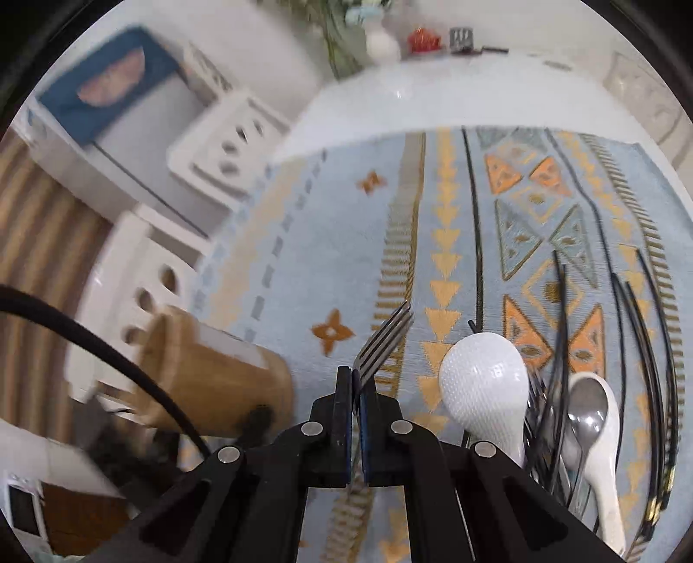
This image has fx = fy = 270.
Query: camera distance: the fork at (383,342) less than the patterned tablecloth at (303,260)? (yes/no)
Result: yes
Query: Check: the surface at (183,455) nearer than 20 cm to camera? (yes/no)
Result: no
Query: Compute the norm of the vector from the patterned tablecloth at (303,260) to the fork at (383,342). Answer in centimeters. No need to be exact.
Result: about 20 cm
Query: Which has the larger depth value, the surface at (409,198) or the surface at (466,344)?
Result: the surface at (409,198)
